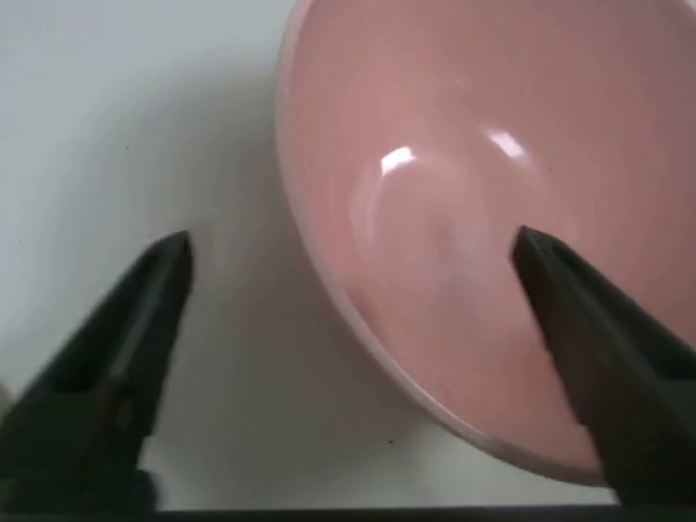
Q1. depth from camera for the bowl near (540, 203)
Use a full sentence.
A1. From where the picture was taken, the bowl near (540, 203) is about 18.3 centimetres away.

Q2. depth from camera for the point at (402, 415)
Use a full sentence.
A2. From where the picture was taken, the point at (402, 415) is about 16.8 centimetres away.

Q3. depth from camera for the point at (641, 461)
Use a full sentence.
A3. From where the picture was taken, the point at (641, 461) is about 8.2 centimetres away.

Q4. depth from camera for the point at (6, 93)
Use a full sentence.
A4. From where the picture was taken, the point at (6, 93) is about 15.1 centimetres away.

